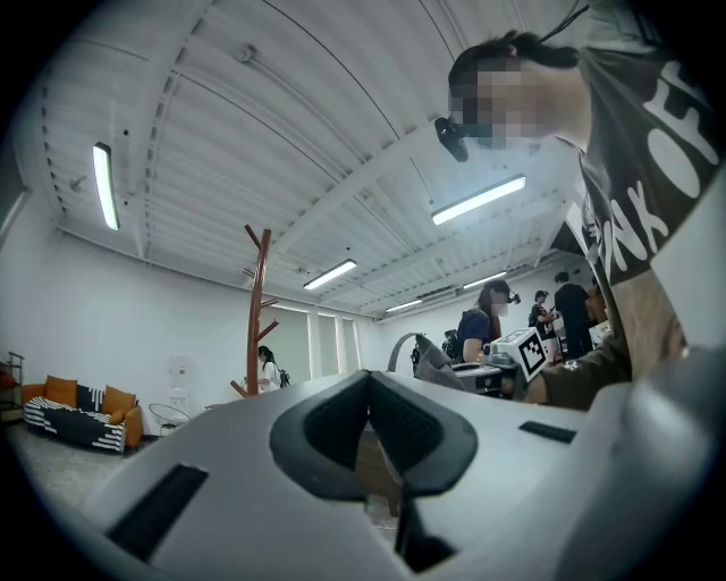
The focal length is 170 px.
[request] Can you tell how far pixel column 379, row 235 is from the camera? (in cm)
[reply] Pixel column 379, row 235 appears at a camera distance of 256 cm.
[request] camera-to-pixel column 221, row 271 minus camera-to-pixel column 227, row 230? (in cm)
[reply] How much farther pixel column 221, row 271 is than pixel column 227, row 230 from the camera: 79 cm.
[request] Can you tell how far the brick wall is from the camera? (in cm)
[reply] I can't find the brick wall in this picture.
[request] Do you see a coat stand anywhere? Yes or no?
[reply] Yes.
